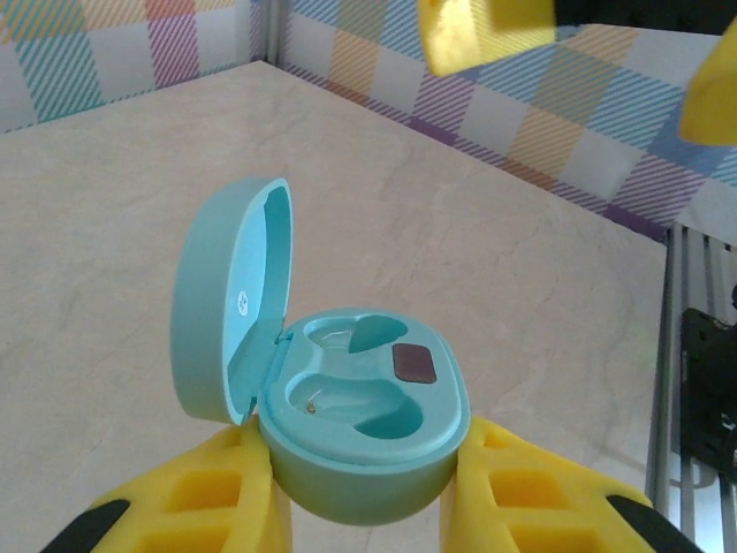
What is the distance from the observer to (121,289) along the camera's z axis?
1.229ft

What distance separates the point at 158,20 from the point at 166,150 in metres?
0.227

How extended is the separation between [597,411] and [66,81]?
683mm

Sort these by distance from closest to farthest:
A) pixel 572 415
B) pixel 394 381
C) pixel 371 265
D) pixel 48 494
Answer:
pixel 394 381 < pixel 48 494 < pixel 572 415 < pixel 371 265

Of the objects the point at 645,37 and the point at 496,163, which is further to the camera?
the point at 496,163

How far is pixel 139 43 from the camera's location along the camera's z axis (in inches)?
24.03

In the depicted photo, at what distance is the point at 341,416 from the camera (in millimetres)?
82

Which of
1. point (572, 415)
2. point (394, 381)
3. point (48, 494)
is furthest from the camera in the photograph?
point (572, 415)

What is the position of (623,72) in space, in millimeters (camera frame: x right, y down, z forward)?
(351, -276, 600)

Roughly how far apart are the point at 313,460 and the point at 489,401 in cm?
32.7

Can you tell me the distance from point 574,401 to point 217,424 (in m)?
0.291

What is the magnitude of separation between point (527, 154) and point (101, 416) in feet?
2.200

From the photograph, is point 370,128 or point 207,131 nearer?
point 207,131

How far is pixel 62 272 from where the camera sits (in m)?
0.375

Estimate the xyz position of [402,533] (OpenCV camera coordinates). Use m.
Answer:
(0.025, 0.161, 0.282)

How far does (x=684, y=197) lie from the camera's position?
63.8 centimetres

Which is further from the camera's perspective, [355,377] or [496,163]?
[496,163]

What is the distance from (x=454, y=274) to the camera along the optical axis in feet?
1.554

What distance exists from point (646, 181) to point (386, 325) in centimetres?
69.2

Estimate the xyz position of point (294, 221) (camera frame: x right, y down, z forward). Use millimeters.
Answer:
(-72, -60, 484)

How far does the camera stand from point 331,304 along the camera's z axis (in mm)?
409

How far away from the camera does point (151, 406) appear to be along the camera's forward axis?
0.309 meters

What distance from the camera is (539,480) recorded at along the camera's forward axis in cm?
6.7
